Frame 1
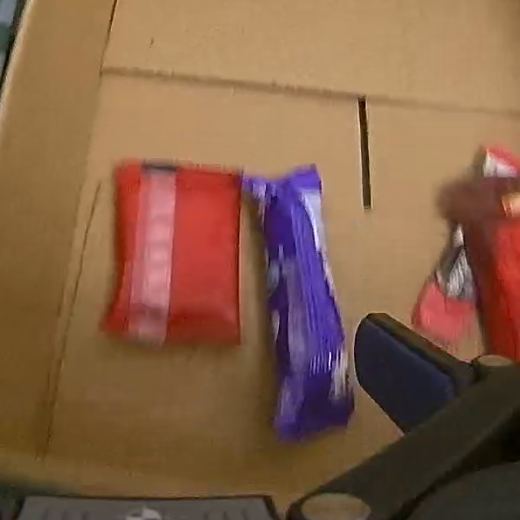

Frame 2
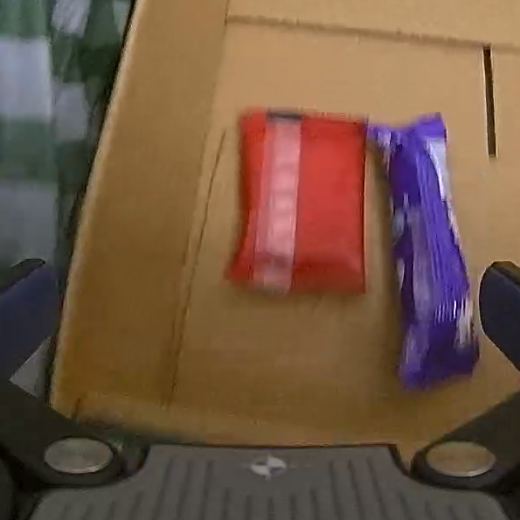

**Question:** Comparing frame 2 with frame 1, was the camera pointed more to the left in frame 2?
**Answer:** Yes.

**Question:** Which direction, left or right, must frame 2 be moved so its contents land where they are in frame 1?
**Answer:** Left.

